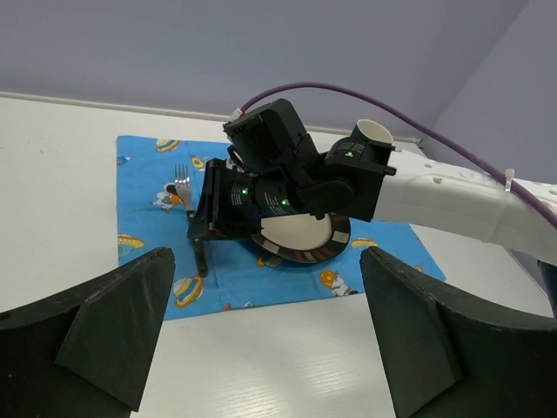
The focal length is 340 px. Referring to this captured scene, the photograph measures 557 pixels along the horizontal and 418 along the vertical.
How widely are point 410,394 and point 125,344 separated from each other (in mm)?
86

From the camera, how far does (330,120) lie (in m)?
0.886

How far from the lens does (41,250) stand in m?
0.417

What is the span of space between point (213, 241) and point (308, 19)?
480 mm

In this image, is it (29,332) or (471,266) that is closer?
(29,332)

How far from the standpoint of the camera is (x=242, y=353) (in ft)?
1.362

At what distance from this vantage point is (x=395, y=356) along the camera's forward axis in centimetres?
11.0

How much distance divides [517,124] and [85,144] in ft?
3.066

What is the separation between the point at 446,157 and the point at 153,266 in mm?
1032

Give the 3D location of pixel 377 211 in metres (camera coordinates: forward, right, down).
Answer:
(0.327, 0.092, -0.003)

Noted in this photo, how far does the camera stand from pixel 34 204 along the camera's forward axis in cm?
45.6

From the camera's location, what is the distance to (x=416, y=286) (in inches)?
3.77

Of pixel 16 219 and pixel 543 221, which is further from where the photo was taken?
pixel 16 219

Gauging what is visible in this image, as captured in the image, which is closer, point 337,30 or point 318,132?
point 337,30

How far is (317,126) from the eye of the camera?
0.885 meters

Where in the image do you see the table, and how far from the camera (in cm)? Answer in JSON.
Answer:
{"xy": [261, 348], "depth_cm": 42.7}

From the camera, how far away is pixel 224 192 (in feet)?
1.362

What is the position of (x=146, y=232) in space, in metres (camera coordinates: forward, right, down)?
(0.486, -0.192, 0.026)
